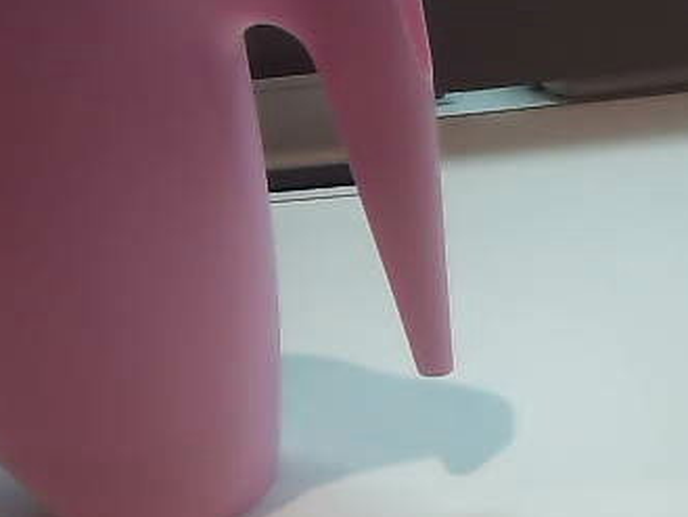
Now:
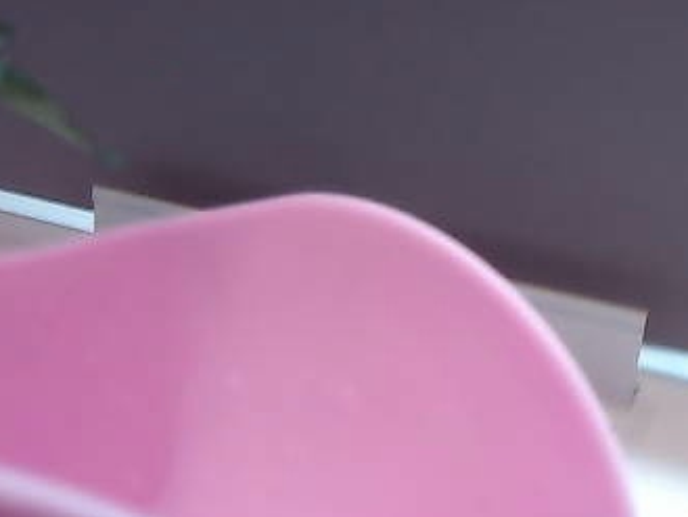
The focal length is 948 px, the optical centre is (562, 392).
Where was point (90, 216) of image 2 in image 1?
out of view
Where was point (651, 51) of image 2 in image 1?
out of view
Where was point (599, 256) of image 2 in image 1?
hidden
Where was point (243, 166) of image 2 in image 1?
hidden
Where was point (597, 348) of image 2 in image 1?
hidden
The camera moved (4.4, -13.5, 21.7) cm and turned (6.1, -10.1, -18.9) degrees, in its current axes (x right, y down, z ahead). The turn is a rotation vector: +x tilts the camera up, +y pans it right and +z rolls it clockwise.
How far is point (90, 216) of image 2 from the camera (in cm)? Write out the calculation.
In image 1: out of view, so can't triangulate
Depth by eye ≈ 67.4 cm
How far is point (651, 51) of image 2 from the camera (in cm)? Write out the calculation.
In image 1: out of view, so can't triangulate
Depth by eye ≈ 47.6 cm
